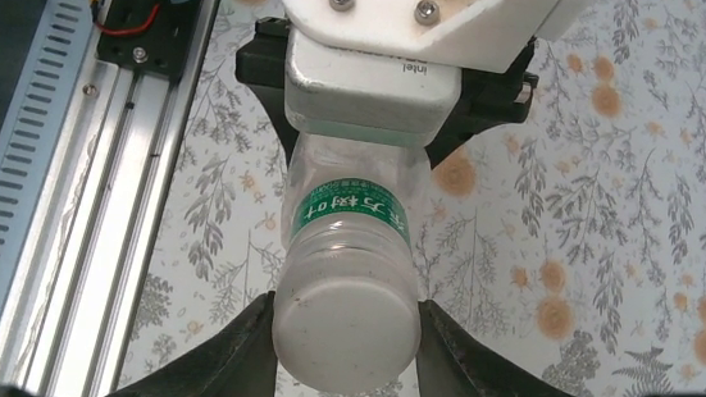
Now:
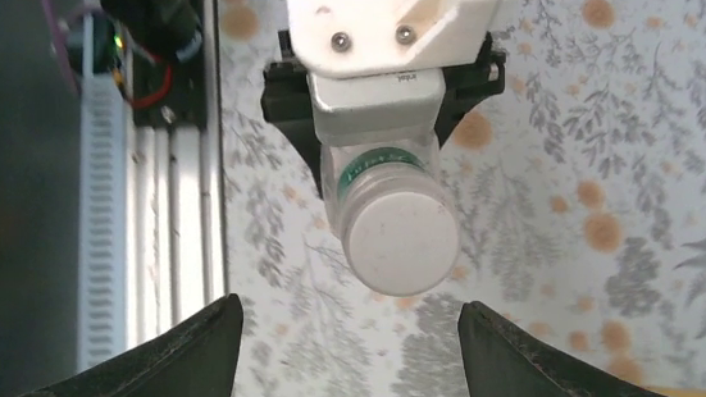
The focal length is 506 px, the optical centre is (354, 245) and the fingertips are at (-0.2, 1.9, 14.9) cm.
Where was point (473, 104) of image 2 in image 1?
[484, 127]
